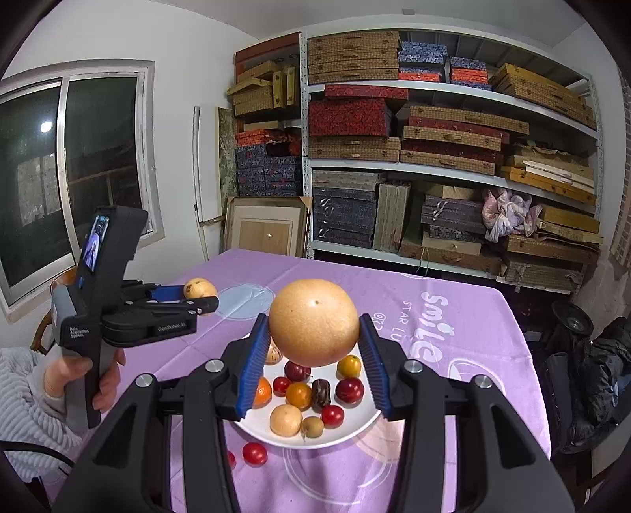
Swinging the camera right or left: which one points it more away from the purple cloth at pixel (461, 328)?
Left.
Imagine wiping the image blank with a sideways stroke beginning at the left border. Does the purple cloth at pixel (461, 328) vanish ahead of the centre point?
No.
